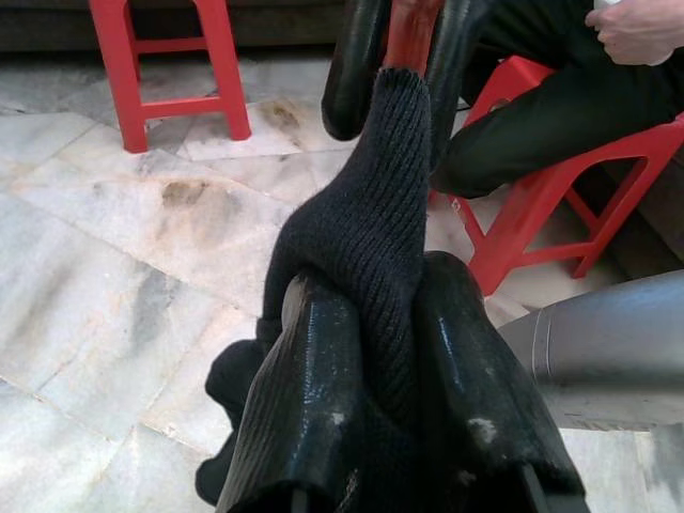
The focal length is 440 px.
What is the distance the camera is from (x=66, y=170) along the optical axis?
108.9cm

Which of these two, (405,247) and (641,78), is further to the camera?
(641,78)

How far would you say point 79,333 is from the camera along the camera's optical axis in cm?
84.8

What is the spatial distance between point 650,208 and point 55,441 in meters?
1.25

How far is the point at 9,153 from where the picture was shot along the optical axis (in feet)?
3.62

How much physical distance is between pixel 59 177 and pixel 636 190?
132.3cm

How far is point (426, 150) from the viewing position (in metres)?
0.08

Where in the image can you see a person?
[556, 108]

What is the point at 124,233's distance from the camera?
3.265 ft

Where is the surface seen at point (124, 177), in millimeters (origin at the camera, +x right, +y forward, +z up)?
(-557, 1093, 196)

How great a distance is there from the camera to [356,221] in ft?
0.24

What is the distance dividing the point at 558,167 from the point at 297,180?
0.65m

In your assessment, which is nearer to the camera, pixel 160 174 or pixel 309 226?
pixel 309 226

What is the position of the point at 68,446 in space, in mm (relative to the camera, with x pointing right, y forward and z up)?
(-468, 731, -325)

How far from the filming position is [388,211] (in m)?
0.07

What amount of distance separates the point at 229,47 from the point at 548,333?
1055mm

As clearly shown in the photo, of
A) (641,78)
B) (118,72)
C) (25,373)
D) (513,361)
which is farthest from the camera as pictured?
(118,72)

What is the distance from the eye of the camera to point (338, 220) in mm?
76
